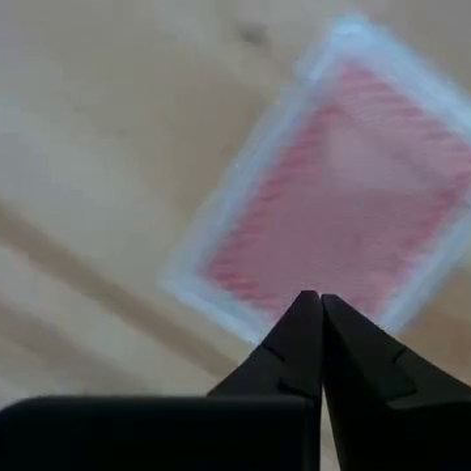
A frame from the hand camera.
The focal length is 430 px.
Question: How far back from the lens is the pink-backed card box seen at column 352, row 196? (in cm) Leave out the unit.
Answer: 13.2

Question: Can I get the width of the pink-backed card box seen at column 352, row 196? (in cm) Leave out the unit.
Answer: 10.4

